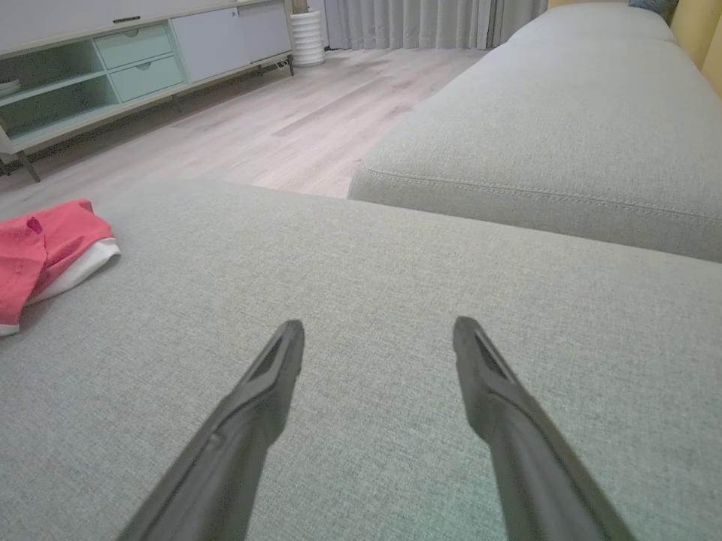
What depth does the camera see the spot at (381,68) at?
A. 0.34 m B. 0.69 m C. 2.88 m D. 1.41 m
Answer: C.
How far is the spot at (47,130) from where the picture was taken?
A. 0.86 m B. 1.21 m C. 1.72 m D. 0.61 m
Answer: C.
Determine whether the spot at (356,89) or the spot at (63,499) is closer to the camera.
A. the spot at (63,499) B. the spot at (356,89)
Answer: A.
